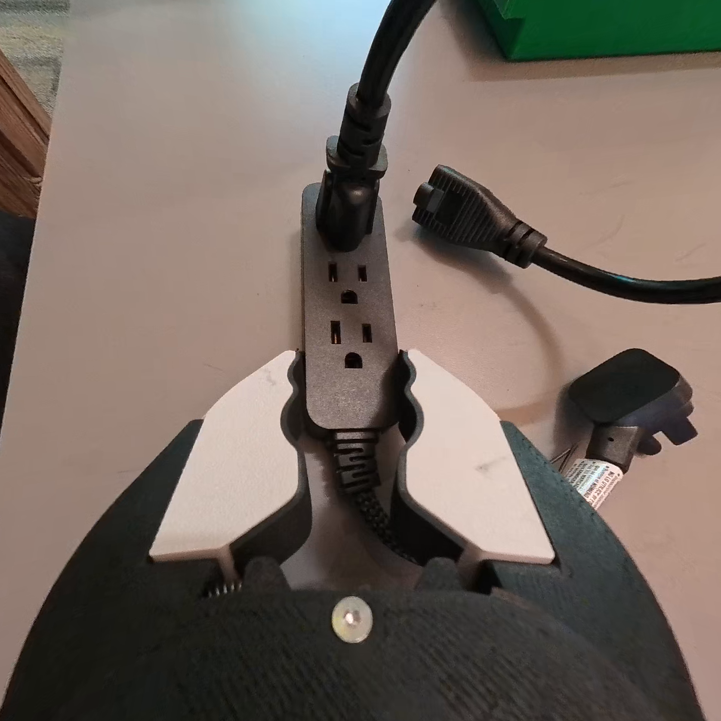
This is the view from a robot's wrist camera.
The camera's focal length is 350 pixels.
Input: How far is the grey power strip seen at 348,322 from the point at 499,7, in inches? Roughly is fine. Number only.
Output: 10
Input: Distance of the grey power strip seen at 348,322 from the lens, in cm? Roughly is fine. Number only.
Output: 14
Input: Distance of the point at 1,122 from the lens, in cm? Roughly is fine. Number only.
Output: 57
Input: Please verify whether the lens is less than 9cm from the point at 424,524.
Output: Yep
